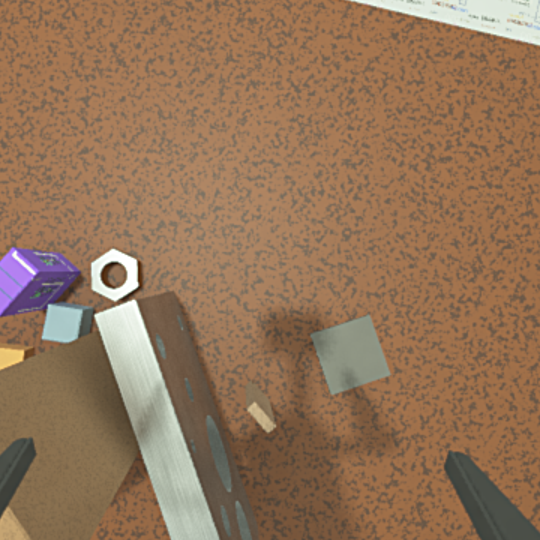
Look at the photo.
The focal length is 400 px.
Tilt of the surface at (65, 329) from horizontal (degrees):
0
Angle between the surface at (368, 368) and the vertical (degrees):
90
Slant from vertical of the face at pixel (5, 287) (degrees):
90
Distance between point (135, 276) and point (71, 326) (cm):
7
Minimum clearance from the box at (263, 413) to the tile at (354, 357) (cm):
5
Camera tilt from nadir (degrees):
5
